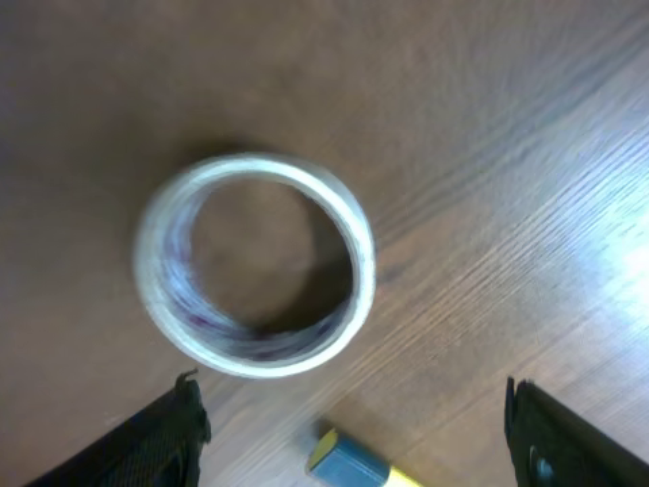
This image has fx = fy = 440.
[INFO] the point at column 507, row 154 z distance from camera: 17.3 centimeters
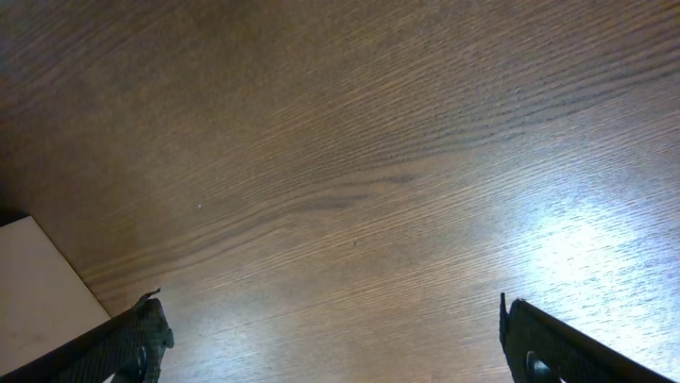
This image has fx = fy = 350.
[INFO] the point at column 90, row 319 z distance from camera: 31.5 centimeters
